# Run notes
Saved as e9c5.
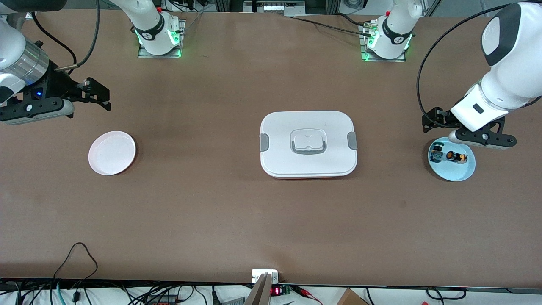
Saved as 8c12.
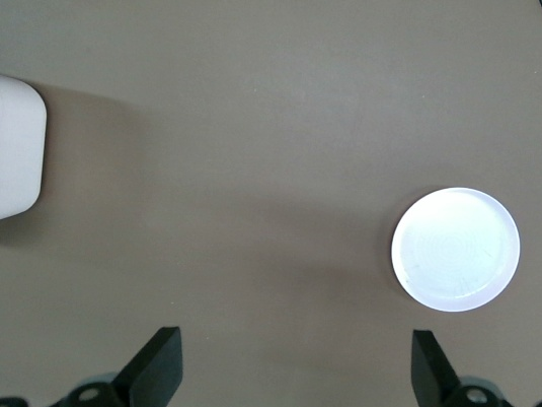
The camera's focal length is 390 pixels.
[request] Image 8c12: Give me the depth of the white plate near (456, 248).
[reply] Maybe 23.1 inches.
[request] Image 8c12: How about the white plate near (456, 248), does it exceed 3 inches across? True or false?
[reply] True.
